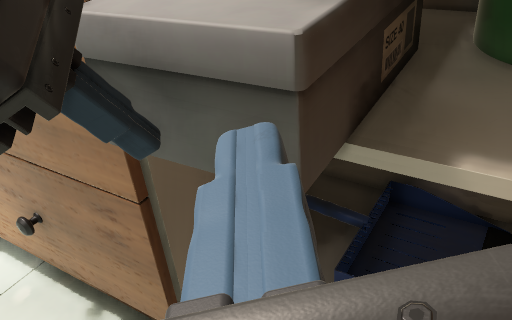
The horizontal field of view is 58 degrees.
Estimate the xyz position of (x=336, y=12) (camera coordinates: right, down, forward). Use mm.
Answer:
(51, -93, 287)

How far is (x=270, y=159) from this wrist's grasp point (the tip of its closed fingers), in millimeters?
28

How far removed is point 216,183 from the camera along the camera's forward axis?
0.396 feet

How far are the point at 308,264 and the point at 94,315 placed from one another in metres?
0.806

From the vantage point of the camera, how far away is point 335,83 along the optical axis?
328 millimetres

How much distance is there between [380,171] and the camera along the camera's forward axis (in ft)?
2.820

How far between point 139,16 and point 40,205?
500mm

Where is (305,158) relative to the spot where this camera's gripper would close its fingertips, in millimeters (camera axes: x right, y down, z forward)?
(34, 2, 157)

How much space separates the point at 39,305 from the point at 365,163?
70.7cm

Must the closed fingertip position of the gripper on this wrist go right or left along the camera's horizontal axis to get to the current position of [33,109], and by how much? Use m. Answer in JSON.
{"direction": "left", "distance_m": 0.104}

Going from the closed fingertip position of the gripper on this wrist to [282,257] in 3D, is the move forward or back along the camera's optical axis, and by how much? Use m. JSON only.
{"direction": "back", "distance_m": 0.062}

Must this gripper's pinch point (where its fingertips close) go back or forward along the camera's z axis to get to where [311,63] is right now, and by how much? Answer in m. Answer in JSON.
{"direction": "forward", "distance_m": 0.118}

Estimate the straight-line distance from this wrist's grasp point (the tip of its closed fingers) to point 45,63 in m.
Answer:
0.134

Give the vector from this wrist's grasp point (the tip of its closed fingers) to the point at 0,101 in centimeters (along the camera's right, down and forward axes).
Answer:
(-11.7, -2.4, 5.7)

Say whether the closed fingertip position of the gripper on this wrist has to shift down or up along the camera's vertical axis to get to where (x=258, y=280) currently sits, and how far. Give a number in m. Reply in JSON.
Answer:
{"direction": "down", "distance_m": 0.026}

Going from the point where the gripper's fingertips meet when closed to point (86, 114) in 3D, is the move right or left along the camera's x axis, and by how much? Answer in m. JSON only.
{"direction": "left", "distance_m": 0.101}

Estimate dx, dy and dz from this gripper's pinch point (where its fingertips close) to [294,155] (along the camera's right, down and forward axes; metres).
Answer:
(0.026, 0.000, 0.150)

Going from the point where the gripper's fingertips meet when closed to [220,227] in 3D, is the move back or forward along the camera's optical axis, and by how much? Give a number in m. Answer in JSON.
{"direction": "back", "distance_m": 0.048}

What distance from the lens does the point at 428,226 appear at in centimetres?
77.7

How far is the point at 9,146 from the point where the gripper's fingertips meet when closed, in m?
0.146
